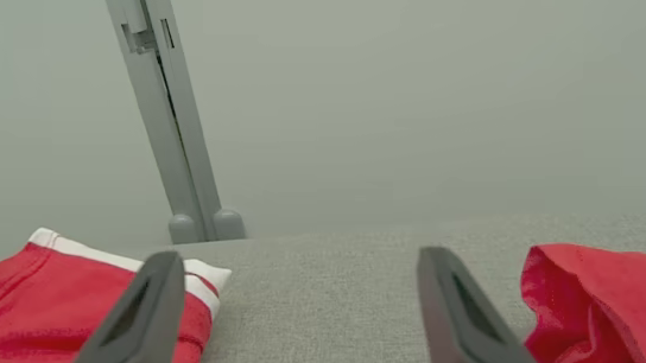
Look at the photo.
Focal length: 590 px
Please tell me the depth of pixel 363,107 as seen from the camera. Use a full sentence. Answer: Relative to the camera, pixel 363,107 sits at a depth of 0.742 metres.
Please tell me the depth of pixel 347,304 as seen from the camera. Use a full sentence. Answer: Relative to the camera, pixel 347,304 sits at a depth of 0.362 metres.
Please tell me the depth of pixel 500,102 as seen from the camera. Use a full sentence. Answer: Relative to the camera, pixel 500,102 sits at a depth of 0.732 metres.
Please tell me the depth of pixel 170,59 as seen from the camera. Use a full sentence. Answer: Relative to the camera, pixel 170,59 sits at a depth of 0.729 metres.
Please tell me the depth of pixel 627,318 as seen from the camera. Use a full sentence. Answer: Relative to the camera, pixel 627,318 sits at a depth of 0.235 metres.
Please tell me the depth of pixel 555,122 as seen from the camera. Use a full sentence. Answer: Relative to the camera, pixel 555,122 sits at a depth of 0.740 metres.
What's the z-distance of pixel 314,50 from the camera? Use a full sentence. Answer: The picture puts pixel 314,50 at a depth of 0.717 metres.
